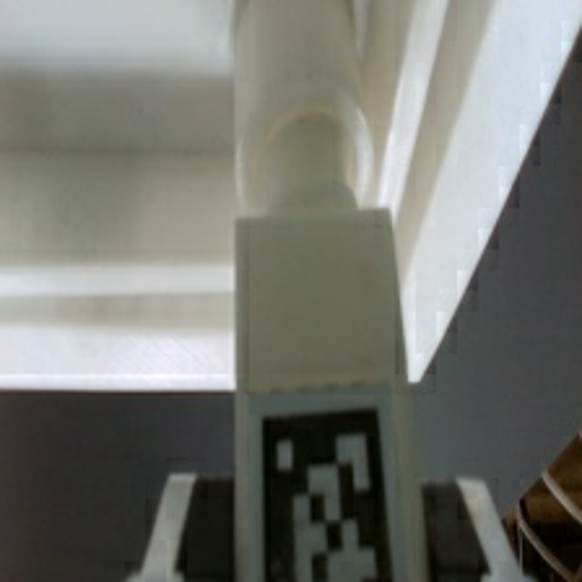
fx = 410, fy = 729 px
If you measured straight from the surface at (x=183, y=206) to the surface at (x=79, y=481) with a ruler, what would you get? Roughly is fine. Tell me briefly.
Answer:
Somewhere around 154 millimetres.
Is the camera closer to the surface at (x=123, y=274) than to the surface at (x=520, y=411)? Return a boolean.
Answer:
True
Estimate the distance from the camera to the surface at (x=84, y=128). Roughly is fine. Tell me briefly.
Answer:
119 millimetres, roughly.
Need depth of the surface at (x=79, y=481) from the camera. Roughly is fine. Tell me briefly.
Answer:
Approximately 226 millimetres.
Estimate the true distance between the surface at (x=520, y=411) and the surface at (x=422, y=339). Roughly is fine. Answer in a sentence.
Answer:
The distance is about 137 millimetres.
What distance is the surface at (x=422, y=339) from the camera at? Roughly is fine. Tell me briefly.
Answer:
Around 131 millimetres.
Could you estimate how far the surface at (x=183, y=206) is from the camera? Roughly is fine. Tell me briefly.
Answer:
121 millimetres, roughly.
